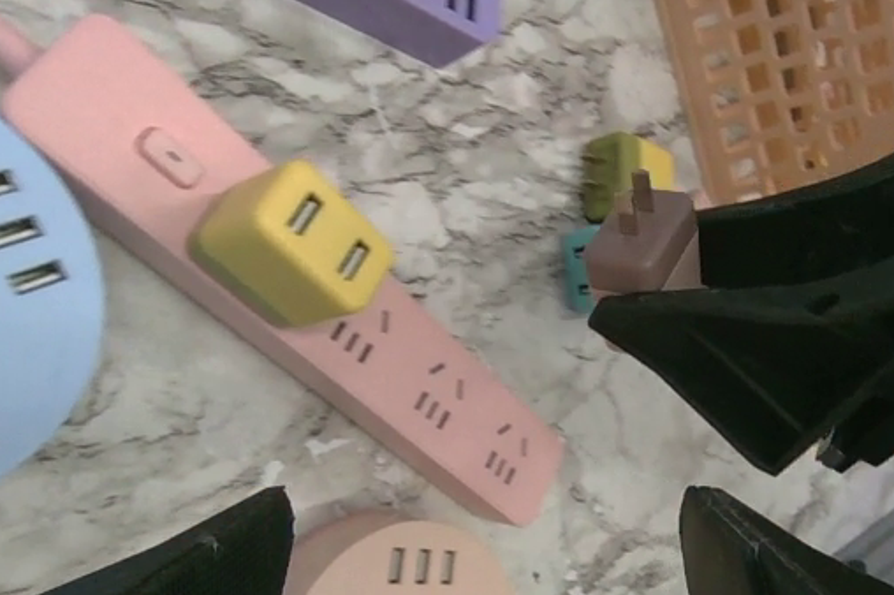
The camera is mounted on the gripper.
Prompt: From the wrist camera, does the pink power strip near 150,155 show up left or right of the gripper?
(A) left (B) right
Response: A

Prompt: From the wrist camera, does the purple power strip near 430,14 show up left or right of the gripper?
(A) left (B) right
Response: A

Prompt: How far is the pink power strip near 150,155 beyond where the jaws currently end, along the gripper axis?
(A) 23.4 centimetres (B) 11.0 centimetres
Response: B

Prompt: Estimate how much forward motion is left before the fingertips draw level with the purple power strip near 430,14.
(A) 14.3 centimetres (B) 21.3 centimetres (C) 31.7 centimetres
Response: B

